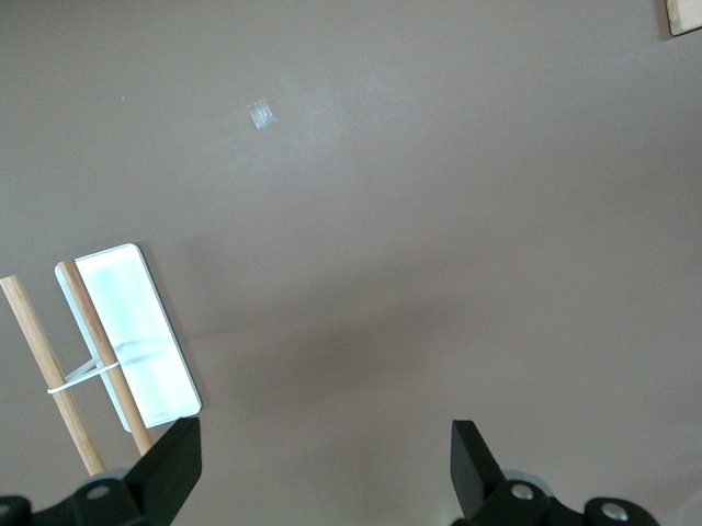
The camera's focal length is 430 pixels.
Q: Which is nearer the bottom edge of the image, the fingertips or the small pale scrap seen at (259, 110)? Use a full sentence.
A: The fingertips are nearer the bottom of the image than the small pale scrap seen at (259, 110).
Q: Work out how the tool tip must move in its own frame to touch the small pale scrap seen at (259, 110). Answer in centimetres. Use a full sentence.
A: The hand-frame displacement from the fingertips to the small pale scrap seen at (259, 110) is 10.3 cm left, 21.9 cm up and 35.8 cm forward.
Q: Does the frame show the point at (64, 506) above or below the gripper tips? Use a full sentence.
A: The point at (64, 506) appears below the gripper tips in the frame.
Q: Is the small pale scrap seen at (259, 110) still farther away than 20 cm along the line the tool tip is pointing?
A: yes
